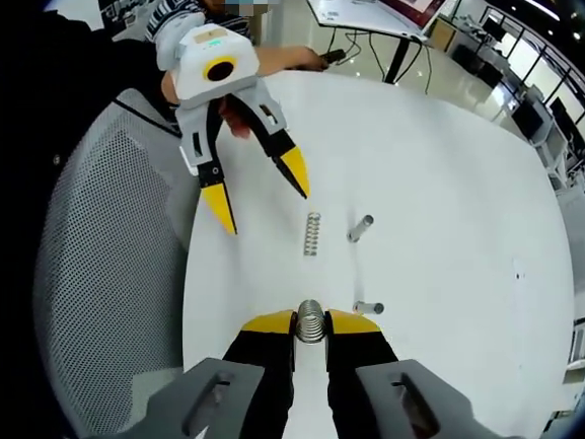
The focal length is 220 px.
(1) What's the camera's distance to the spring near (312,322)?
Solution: About 112 mm.
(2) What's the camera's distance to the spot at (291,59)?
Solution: About 412 mm.
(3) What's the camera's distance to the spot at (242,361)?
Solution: About 64 mm.
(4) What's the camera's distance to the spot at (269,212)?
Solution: About 277 mm.
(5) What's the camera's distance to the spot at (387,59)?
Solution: About 1853 mm.
